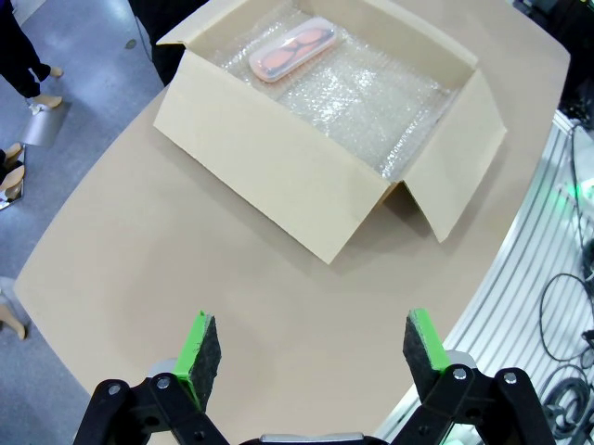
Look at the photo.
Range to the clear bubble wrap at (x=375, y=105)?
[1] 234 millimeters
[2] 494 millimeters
[2]
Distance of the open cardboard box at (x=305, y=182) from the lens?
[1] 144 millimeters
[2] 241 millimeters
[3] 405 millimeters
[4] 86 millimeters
[3]
